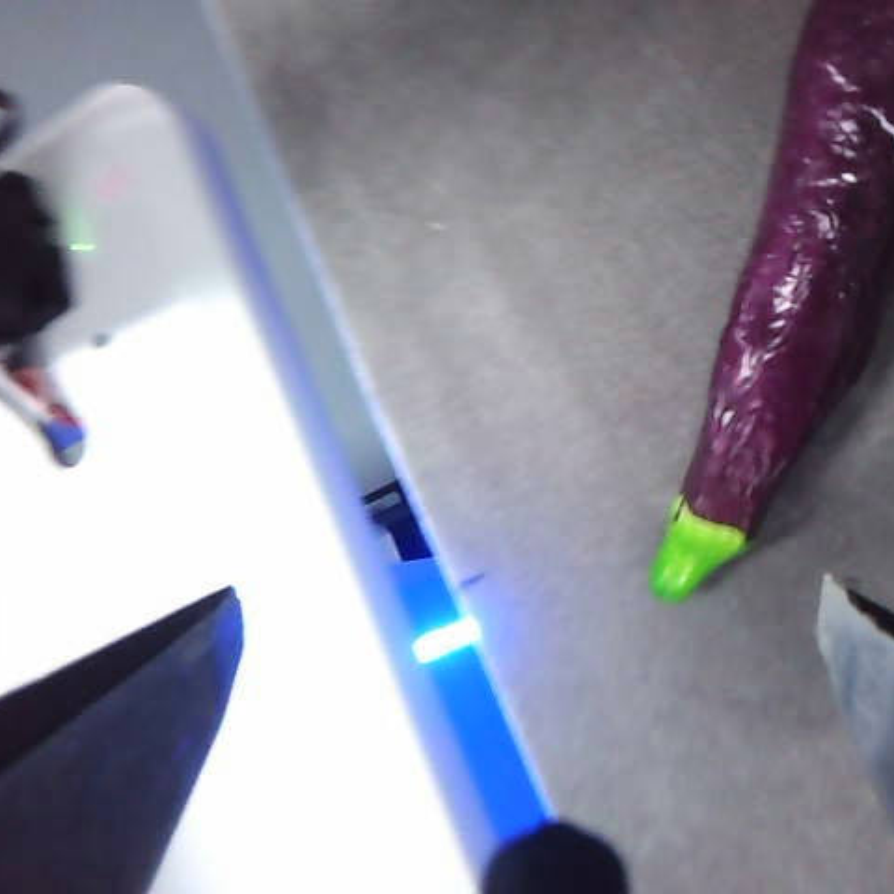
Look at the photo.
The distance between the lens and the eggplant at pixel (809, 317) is 198 mm.
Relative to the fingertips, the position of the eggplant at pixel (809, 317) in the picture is higher.
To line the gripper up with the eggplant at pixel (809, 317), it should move 62 mm to the right and 28 mm up.
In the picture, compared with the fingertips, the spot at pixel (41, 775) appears lower.
